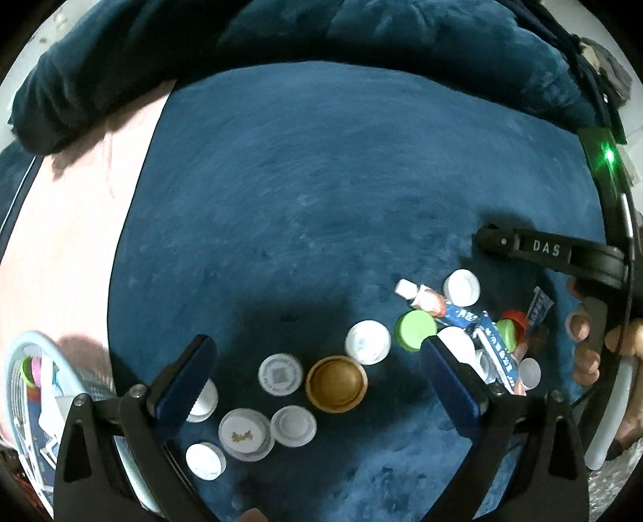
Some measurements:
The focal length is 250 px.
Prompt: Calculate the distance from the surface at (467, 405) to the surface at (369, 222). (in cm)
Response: The distance separating the surface at (467, 405) and the surface at (369, 222) is roughly 16.5 cm.

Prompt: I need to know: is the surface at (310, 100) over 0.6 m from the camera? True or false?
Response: false

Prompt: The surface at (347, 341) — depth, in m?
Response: In this image, the depth of the surface at (347, 341) is roughly 0.158 m.

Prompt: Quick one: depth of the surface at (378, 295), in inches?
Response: The depth of the surface at (378, 295) is 7.2 in.

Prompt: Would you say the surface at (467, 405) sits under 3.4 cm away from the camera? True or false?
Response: false

